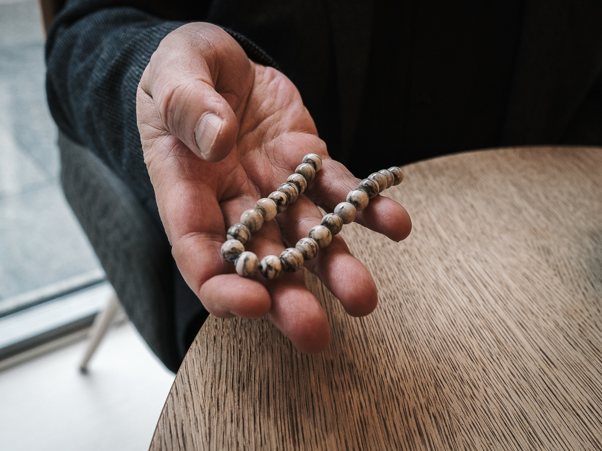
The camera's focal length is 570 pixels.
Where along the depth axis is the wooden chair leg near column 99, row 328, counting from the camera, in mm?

673 mm

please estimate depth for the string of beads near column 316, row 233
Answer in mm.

293 mm

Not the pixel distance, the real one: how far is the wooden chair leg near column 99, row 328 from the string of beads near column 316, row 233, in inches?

17.8 in

